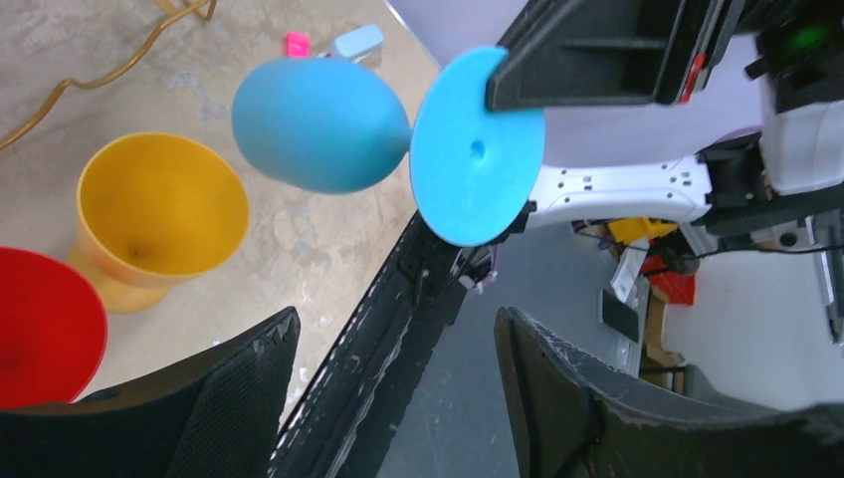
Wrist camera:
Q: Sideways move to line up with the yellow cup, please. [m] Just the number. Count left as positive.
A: +0.176
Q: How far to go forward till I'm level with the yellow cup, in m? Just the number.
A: 0.136
